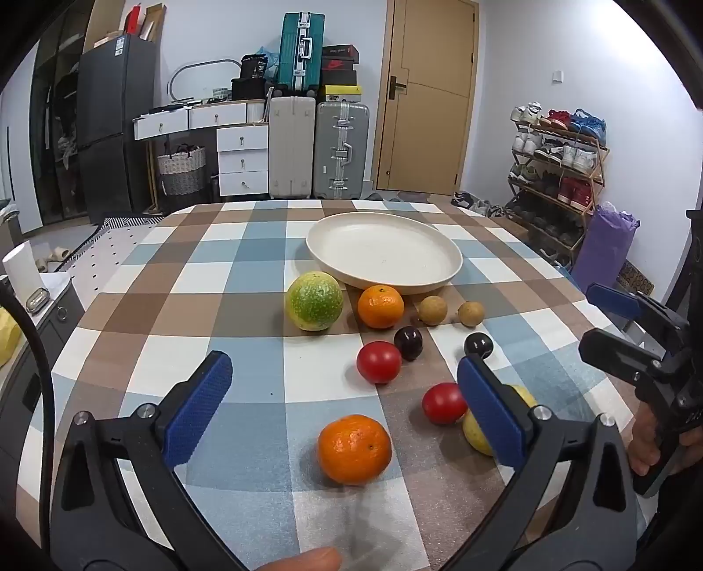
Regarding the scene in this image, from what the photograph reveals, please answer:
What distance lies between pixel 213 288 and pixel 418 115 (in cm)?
302.1

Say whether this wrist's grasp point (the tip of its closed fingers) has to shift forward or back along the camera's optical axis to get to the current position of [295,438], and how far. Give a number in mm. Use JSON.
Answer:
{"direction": "forward", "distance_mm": 36}

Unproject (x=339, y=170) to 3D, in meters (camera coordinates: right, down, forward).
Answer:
(-0.036, -0.843, 2.048)

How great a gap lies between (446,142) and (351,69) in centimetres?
156.0

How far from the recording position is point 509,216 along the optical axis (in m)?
1.828

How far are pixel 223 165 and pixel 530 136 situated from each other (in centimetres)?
236.6

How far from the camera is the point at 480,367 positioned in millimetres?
88

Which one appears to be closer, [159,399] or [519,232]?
[159,399]

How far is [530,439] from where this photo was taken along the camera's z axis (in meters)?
0.052

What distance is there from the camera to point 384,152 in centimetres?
274.1

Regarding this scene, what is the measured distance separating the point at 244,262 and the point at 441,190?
128.41 inches

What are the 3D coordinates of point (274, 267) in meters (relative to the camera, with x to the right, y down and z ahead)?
(-0.093, -0.011, 0.357)

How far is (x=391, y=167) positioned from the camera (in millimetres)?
2855

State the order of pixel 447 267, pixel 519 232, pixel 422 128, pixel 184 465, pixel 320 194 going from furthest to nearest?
1. pixel 422 128
2. pixel 320 194
3. pixel 519 232
4. pixel 447 267
5. pixel 184 465

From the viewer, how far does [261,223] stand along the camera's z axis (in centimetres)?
48.0

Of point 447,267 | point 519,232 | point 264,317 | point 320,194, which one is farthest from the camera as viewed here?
point 320,194

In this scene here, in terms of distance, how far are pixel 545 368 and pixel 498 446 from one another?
0.799 feet

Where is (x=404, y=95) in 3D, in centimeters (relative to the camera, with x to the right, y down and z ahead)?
(65.3, -193.0, 237.8)

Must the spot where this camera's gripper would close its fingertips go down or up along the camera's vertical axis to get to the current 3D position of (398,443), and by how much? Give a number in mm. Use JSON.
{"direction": "down", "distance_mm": 88}

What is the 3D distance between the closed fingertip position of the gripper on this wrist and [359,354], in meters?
0.090

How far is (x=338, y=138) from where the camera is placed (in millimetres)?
1896

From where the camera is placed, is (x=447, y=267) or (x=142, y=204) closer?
(x=447, y=267)

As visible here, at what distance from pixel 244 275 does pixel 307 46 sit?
201.3cm

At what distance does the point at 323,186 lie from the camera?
2.105 m

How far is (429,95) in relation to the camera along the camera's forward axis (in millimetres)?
2392

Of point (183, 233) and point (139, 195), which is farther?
point (139, 195)

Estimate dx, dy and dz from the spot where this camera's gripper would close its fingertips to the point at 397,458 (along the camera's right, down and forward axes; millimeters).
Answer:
(38, 95, 26)
